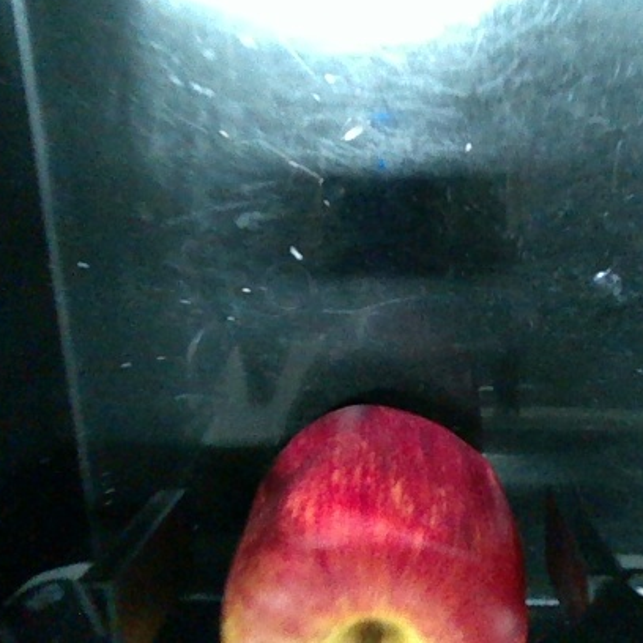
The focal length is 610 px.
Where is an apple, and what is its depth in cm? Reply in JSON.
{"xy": [382, 539], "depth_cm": 12.7}
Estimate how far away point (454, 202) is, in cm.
16.1
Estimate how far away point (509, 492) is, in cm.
18.6
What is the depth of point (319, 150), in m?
0.157
